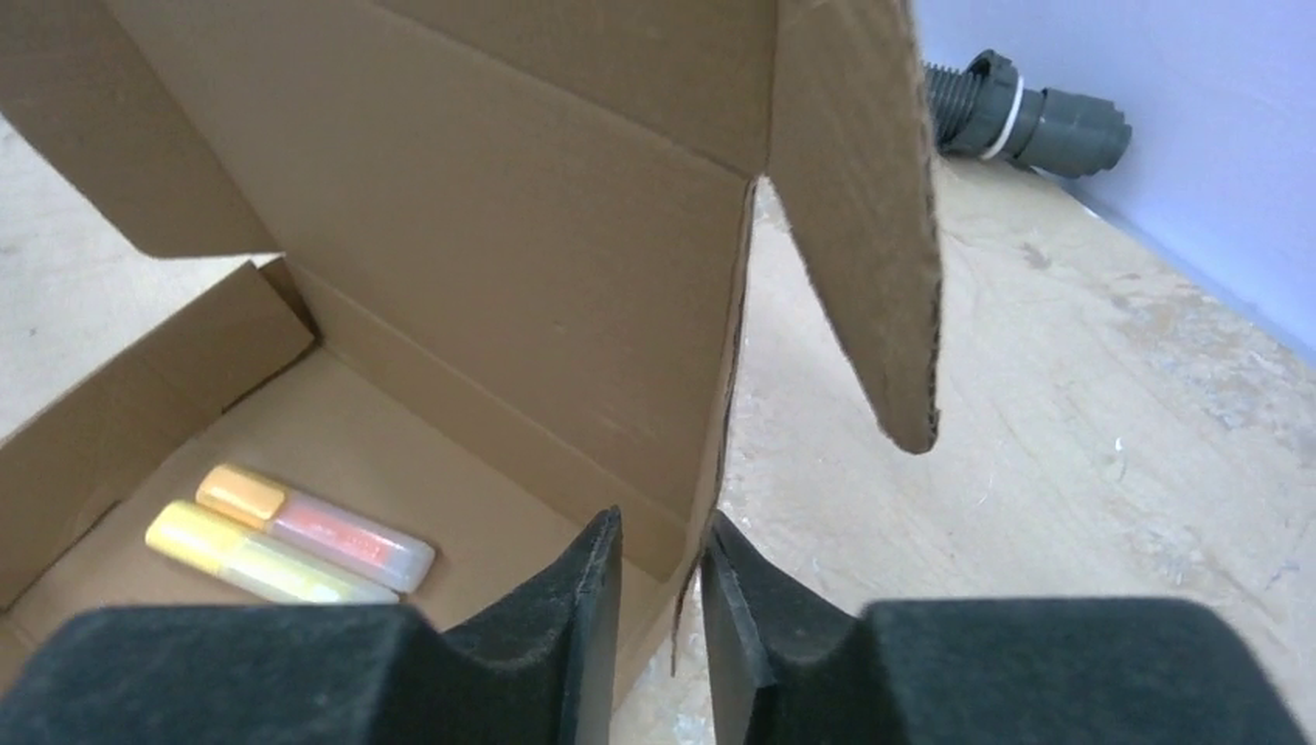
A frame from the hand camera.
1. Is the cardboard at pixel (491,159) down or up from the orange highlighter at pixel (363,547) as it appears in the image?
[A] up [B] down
[A] up
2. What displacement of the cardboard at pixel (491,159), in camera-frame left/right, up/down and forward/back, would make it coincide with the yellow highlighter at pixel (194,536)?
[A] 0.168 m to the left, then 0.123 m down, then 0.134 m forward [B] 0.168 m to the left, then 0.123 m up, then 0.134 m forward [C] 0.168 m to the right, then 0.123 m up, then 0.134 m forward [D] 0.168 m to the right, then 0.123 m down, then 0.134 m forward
[A] 0.168 m to the left, then 0.123 m down, then 0.134 m forward
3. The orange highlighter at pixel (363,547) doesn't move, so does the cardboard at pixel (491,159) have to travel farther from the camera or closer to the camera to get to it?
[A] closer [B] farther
[B] farther
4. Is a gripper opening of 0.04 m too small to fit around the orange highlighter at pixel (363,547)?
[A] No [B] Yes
[A] No
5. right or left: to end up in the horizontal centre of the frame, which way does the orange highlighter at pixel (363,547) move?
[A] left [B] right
[B] right
